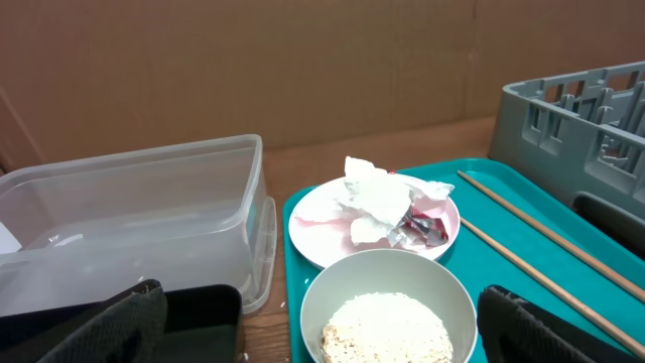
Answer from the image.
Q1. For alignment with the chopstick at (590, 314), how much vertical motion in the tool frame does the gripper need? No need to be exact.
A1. About 128 millimeters down.

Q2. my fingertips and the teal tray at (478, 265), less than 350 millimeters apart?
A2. Yes

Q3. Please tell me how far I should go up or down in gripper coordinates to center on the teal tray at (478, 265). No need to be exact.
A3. It's 135 millimeters down.

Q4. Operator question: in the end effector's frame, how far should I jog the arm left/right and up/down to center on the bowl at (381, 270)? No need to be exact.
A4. The gripper should go 50 millimeters right and 117 millimeters down.

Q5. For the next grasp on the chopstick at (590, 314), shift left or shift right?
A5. Right, judging by the image.

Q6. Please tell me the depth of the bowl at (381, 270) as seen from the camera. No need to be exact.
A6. Roughly 278 millimeters from the viewpoint.

